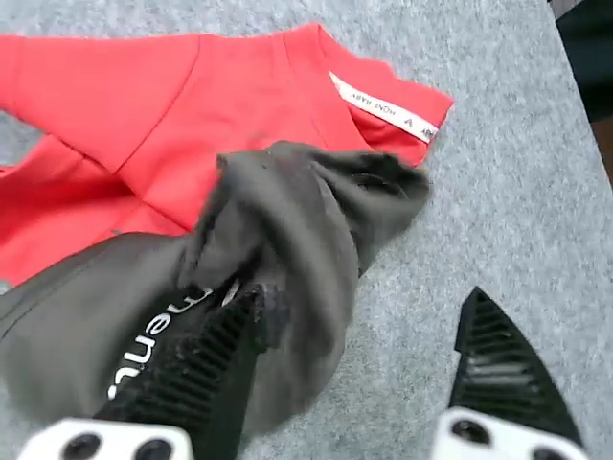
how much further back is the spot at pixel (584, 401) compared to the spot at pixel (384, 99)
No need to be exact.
~4 cm
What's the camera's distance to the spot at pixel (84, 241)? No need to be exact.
~22 cm
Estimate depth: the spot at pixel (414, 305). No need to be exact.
~27 cm
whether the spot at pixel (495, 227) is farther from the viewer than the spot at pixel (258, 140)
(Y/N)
Y
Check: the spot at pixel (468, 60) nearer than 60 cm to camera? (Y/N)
Y
